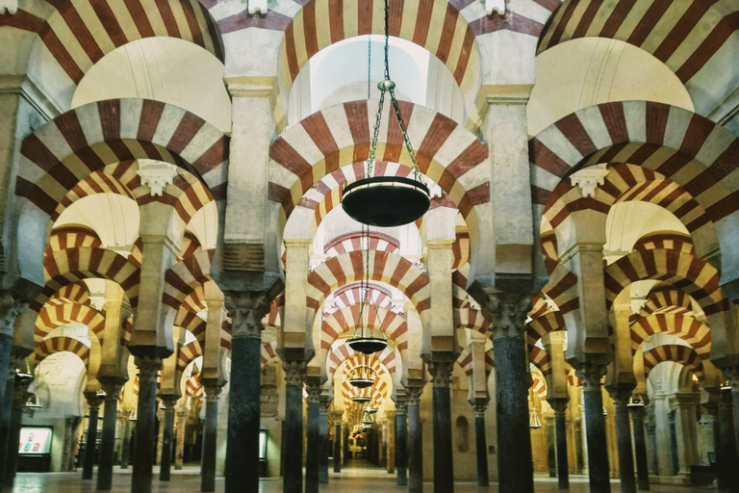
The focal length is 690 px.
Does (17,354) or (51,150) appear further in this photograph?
(17,354)

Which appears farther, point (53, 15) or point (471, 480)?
point (471, 480)

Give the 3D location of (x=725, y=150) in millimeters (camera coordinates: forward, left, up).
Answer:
(6570, -3405, 917)

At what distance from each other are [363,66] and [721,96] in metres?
6.26

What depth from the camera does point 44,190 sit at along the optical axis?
6762 mm

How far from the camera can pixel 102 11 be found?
734cm

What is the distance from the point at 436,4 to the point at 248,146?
251cm

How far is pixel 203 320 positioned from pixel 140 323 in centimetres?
532

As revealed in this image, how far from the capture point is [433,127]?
6973mm

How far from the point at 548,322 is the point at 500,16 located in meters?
7.62

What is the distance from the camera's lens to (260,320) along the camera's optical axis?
6.79m

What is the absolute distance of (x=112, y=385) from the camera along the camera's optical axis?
11680mm

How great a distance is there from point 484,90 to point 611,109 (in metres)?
1.25

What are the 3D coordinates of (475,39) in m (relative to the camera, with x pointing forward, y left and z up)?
(6.98, -1.08, 2.10)

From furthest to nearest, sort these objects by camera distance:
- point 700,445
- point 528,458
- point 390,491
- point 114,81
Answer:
point 700,445 → point 390,491 → point 114,81 → point 528,458

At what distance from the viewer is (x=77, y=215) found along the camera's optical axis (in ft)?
42.0

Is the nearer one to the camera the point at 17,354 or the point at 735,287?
the point at 735,287

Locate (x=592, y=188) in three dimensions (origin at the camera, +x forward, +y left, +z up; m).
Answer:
(9.70, -3.15, 0.82)

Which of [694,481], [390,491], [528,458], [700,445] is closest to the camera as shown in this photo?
[528,458]

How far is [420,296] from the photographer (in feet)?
38.5

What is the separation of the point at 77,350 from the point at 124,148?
1214cm

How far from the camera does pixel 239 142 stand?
6.69 meters

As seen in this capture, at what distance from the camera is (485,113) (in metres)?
6.96
